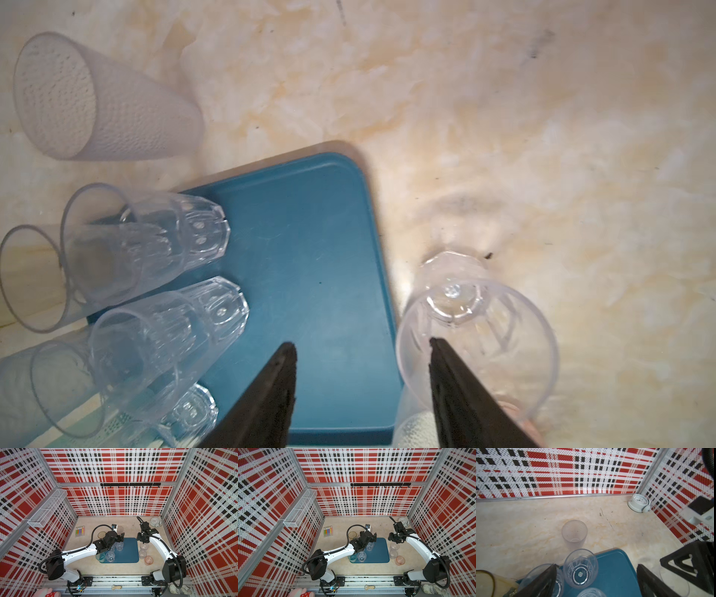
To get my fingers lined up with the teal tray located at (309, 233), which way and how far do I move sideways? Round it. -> 5cm left or so.
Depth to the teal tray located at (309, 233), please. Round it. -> Depth: 25cm.
